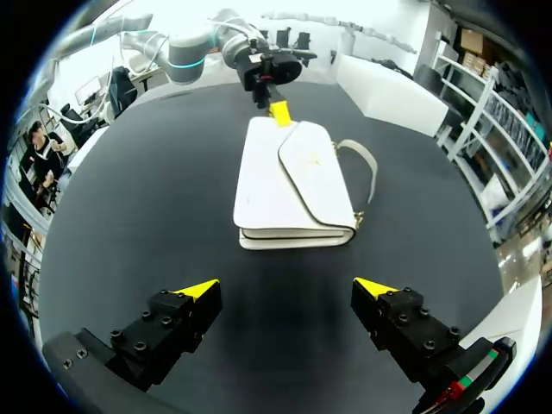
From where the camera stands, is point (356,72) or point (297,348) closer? Point (297,348).
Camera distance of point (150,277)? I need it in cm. 18.1 centimetres.
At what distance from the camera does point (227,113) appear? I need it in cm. 39.6 centimetres.
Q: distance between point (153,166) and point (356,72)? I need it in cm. 64.3 centimetres.
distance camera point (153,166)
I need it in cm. 28.6 centimetres.
